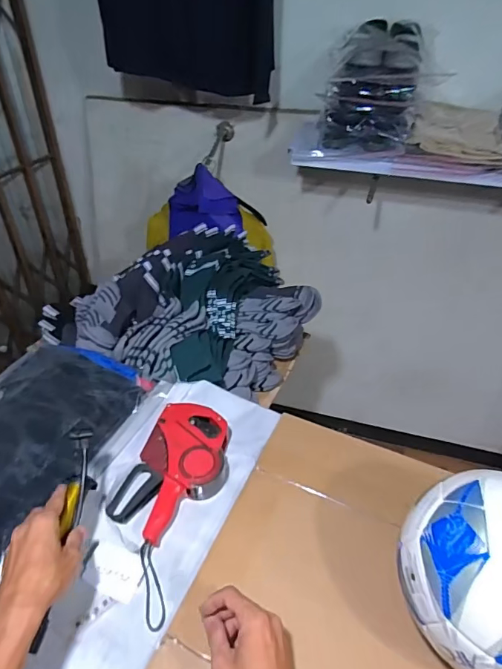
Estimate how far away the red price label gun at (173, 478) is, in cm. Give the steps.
Edge pixels: (229, 429), (146, 623)
True span ≈ 31.5 cm
Span in pixels = √((229 - 146)² + (623 - 429)²) = 211 px
Focal length ≈ 440 px
Depth = focal length · true span / span in pixels = 440 · 31.5 / 211 = 65.7 cm
